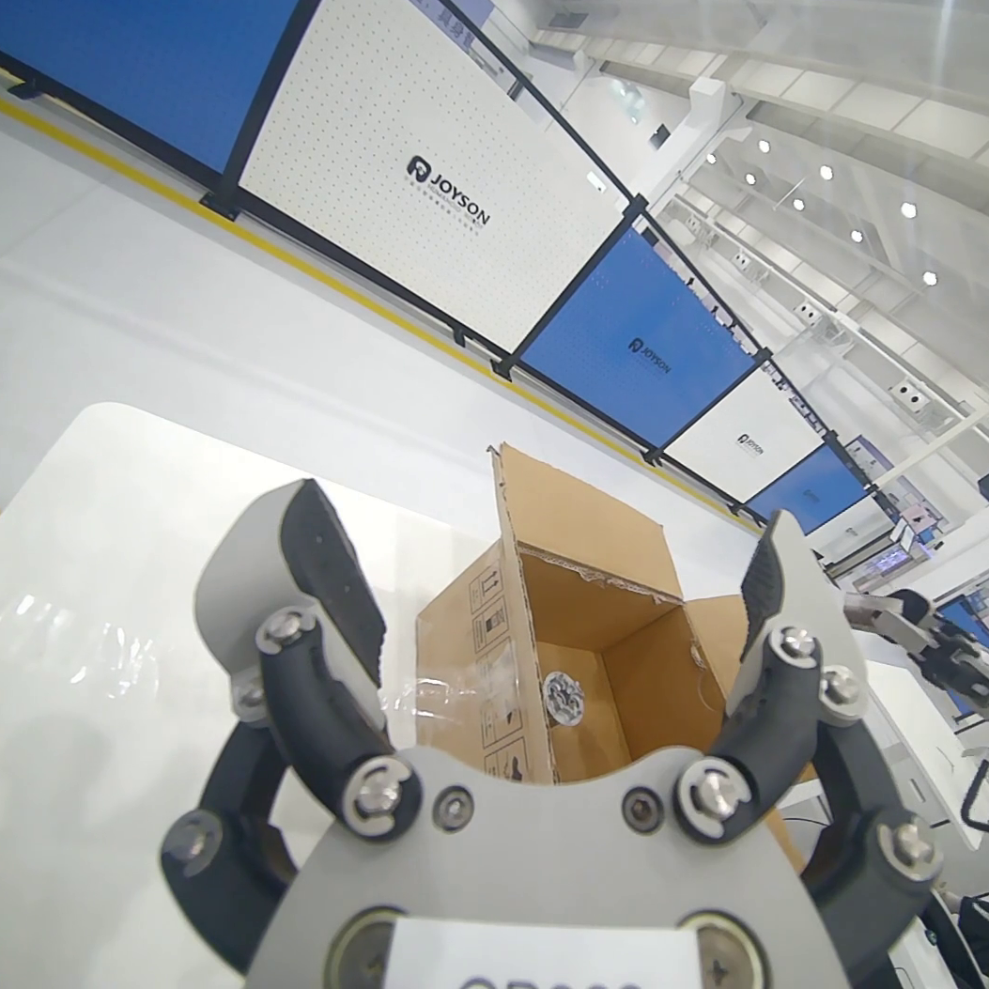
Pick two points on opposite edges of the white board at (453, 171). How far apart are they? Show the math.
Real size ≈ 144.5 cm
Edges: (289, 70), (590, 255)
Size in pixels = √((590 - 289)² + (255 - 70)²) = 353 px
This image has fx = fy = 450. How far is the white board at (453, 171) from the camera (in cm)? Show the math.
Depth = focal length × real size / size in pixels = 450 × 144.5 / 353 = 184.2 cm
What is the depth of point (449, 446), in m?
1.853
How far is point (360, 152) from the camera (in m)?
1.786
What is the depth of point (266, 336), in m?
1.514
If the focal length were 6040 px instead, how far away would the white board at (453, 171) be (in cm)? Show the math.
Depth = focal length × real size / size in pixels = 6040 × 144.5 / 353 = 2472.5 cm
